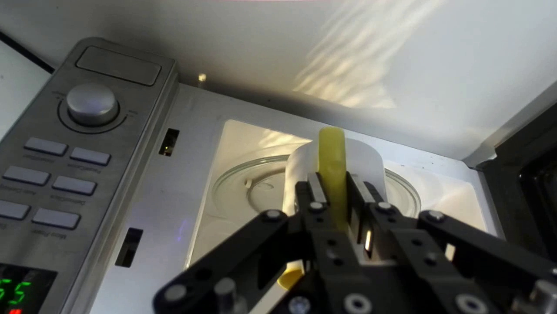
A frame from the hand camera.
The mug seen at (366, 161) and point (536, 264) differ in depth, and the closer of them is point (536, 264).
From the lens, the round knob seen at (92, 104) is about 8.1 inches away.
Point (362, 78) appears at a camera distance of 10.9 inches.
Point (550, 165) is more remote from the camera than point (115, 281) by 3.2 inches.
